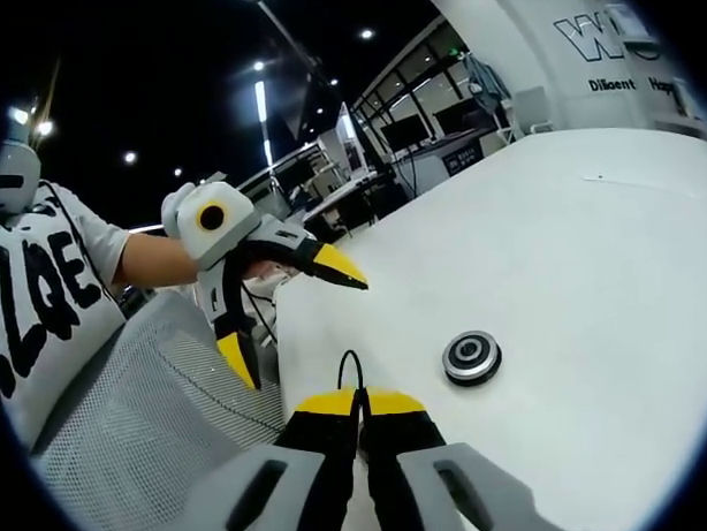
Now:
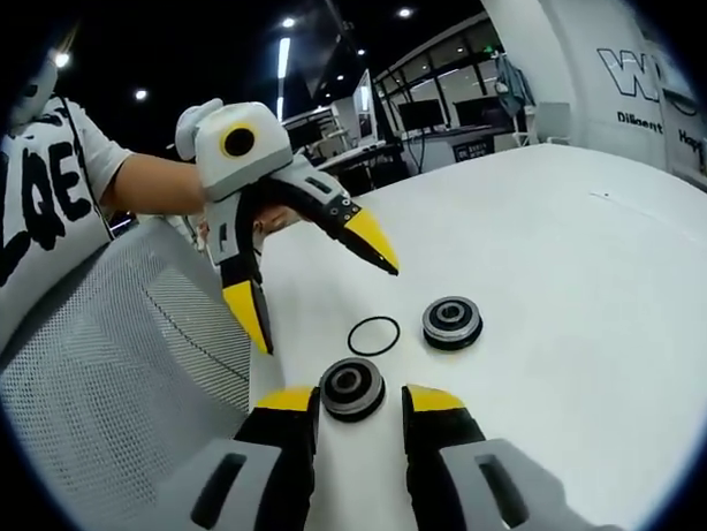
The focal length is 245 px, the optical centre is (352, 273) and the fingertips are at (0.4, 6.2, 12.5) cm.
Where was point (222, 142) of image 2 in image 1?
[198, 220]
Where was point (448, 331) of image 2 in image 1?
[469, 369]
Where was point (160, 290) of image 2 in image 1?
[185, 361]
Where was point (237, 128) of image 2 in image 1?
[208, 206]
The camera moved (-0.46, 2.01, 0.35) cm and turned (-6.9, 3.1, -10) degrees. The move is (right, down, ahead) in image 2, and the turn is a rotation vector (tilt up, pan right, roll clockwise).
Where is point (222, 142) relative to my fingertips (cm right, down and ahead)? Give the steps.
Match in image 1: (198, 220)
Lens distortion: too large to triangulate
Depth by eye ≈ 13.2 cm
Right of the camera ≈ -8.9 cm
Down from the camera ≈ -8.9 cm
Offset = (right, down, depth) − fingertips = (-8.9, -8.9, 13.2) − (0.4, 6.2, 12.5) = (-9.3, -15.1, 0.7) cm
If I closed now, would that point be between the fingertips? no
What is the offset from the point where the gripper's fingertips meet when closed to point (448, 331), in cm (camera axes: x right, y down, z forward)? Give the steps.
Match in image 1: (469, 369)
Lens distortion: too large to triangulate
Depth by eye ≈ 15.1 cm
Right of the camera ≈ 6.4 cm
Down from the camera ≈ 3.9 cm
Offset = (right, down, depth) − fingertips = (6.4, 3.9, 15.1) − (0.4, 6.2, 12.5) = (6.0, -2.3, 2.6) cm
If I closed now, would that point be between the fingertips? no
